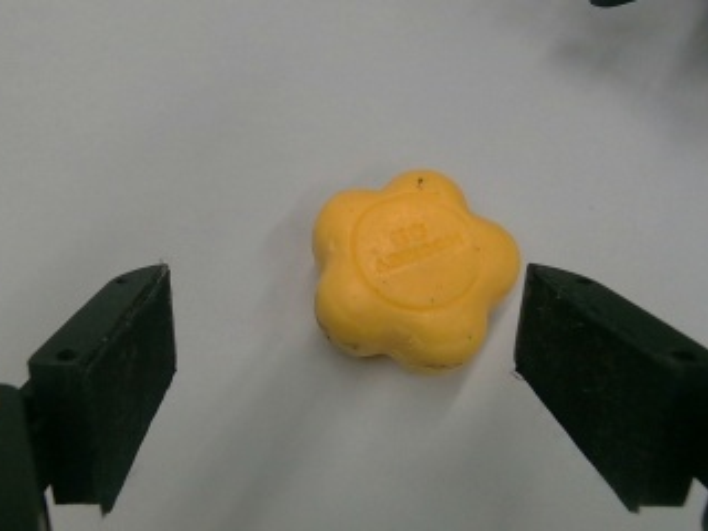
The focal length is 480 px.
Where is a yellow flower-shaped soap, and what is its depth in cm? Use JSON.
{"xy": [417, 259], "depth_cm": 13.9}
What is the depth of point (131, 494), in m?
0.148
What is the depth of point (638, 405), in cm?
6.9
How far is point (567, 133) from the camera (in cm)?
19.7
